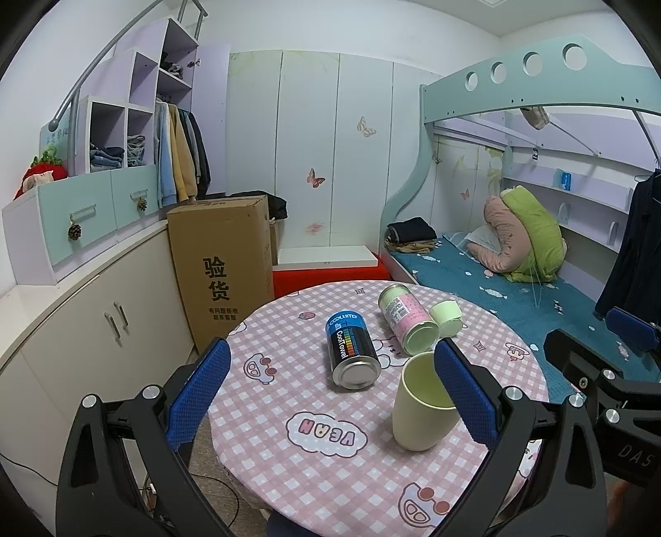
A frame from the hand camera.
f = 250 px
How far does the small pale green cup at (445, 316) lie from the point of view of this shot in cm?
41.4 centimeters

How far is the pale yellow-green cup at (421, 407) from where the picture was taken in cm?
19.0 centimeters

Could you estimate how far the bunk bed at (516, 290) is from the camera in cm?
118.2 centimeters

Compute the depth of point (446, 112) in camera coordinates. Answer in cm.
125.1 centimeters

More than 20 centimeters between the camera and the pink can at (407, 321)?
yes

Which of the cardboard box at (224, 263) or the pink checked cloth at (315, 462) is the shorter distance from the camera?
the pink checked cloth

